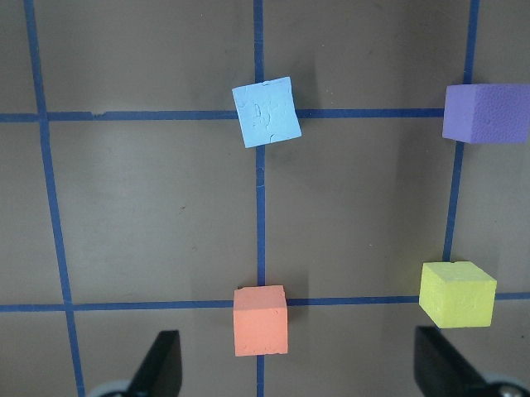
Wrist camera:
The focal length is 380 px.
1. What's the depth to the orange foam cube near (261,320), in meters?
The orange foam cube near (261,320) sits about 0.435 m away.
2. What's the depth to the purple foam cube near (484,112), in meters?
The purple foam cube near (484,112) sits about 0.390 m away.
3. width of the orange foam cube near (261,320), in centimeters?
It's about 6.1 cm across.
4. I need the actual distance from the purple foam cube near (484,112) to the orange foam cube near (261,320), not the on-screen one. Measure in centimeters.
Approximately 32.6 cm.
